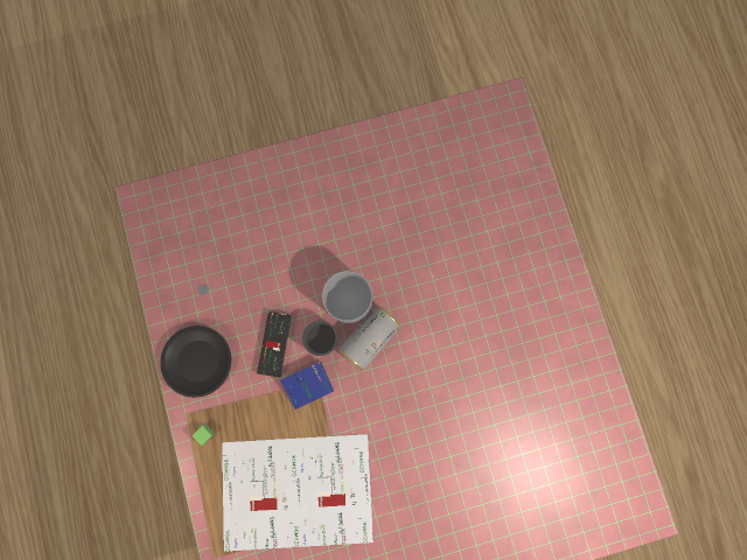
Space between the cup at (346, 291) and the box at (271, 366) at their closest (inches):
3.0
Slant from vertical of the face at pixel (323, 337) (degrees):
90
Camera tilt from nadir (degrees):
8
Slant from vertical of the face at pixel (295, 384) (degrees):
66
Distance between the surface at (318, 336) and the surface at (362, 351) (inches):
4.6
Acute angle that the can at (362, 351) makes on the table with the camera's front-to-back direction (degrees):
39
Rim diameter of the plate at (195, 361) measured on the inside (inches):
5.4
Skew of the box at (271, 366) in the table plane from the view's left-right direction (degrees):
81
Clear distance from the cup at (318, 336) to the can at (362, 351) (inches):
0.3
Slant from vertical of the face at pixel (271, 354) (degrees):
90
